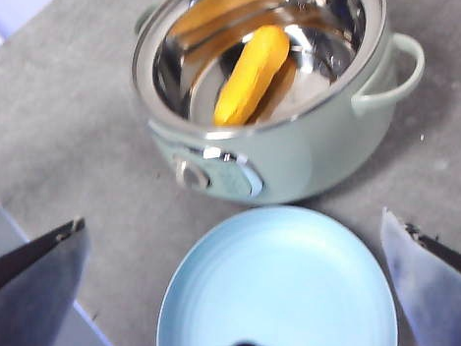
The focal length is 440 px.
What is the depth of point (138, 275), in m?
0.456
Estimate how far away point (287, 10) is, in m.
0.481
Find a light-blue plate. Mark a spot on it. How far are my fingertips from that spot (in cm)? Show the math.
Where the fingertips would meet: at (238, 229), depth ≈ 13.4 cm
Light-blue plate: at (280, 280), depth ≈ 40.1 cm
Forward = object depth - fingertip depth = 40.1 - 13.4 = 26.7 cm
Right of the fingertips ≈ 3.8 cm
Down from the fingertips ≈ 9.8 cm
Distance = √(forward² + right² + down²) = √(26.7² + 3.8² + 9.8²) = 28.7 cm
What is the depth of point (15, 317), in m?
0.092
